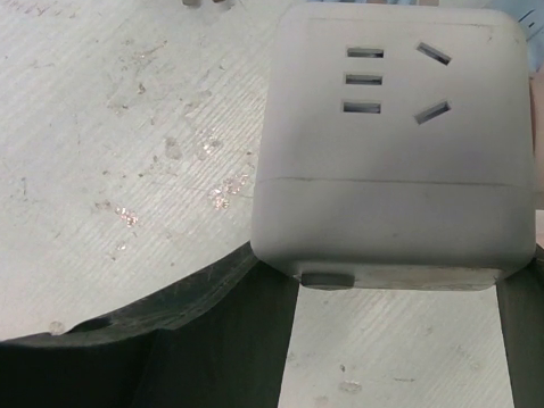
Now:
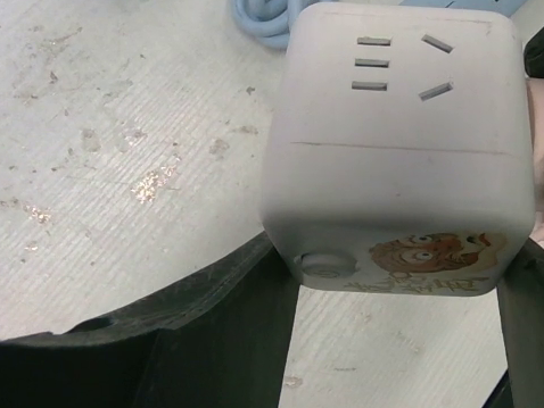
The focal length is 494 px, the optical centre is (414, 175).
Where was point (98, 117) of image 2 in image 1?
[180, 126]
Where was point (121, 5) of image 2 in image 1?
[202, 17]
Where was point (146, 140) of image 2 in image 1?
[222, 149]
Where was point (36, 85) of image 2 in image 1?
[127, 96]
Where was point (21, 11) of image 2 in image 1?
[115, 26]
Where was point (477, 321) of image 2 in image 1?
hidden
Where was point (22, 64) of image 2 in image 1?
[115, 76]
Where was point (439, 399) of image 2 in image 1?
out of view
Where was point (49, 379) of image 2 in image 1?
on the gripper
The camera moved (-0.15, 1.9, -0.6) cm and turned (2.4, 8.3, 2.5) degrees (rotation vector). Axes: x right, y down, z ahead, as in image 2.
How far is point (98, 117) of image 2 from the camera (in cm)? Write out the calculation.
Match in image 1: (180, 126)
Lens distortion: small
Corrected for the turn = (180, 126) rotated by (-2.4, -8.3, -2.5) degrees = (84, 156)
Disparity in y = 156 - 117 = 39 px
Pixels from centre = 156 - 175 = -19 px
Depth = (focal length * move down - pixels from centre * move ahead) / disparity = (494 * 1.9 - (-19) * (-0.6)) / 39 = (938.6 - 11.4) / 39 = 927.2 / 39 = 23.8 cm
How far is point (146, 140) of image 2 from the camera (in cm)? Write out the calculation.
Match in image 1: (222, 149)
Lens distortion: small
Corrected for the turn = (222, 149) rotated by (-2.4, -8.3, -2.5) degrees = (134, 179)
Disparity in y = 179 - 140 = 39 px
Pixels from centre = 179 - 175 = 4 px
Depth = (focal length * move down - pixels from centre * move ahead) / disparity = (494 * 1.9 - 4 * (-0.6)) / 39 = (938.6 - (-2.4)) / 39 = 941 / 39 = 24.1 cm
